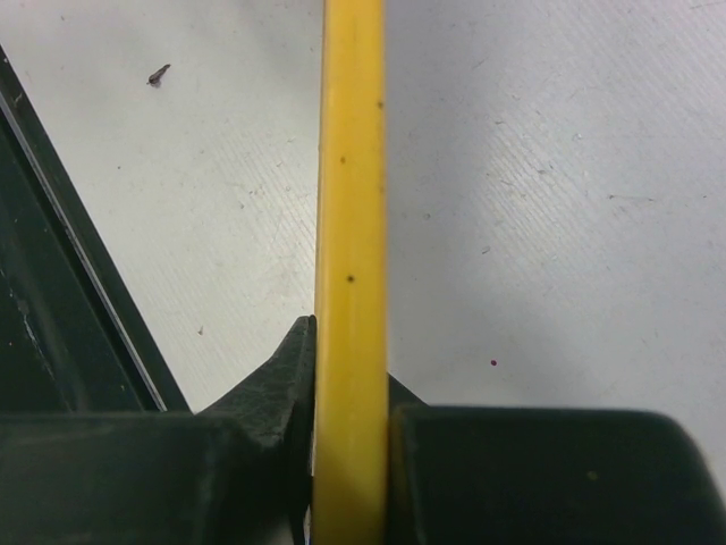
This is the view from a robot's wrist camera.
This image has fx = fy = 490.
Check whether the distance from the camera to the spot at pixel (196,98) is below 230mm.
no

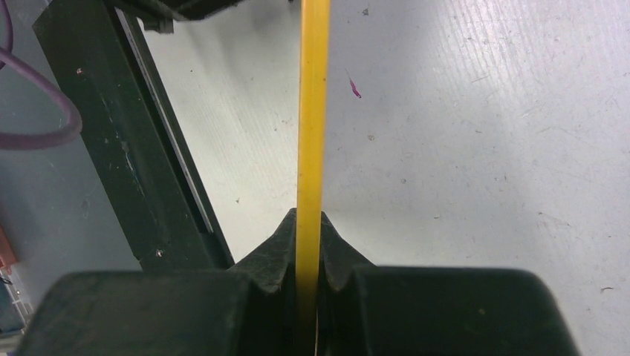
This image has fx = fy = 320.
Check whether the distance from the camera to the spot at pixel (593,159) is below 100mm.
no

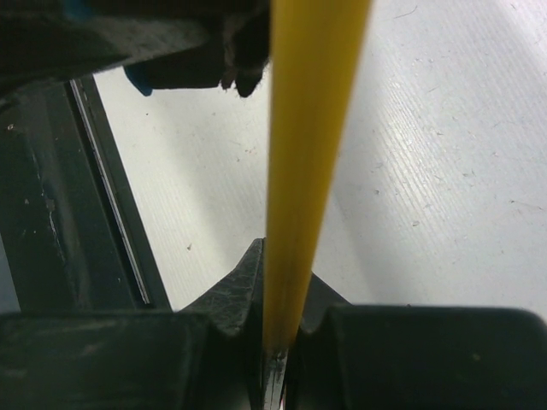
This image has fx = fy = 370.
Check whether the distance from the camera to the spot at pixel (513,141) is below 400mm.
yes

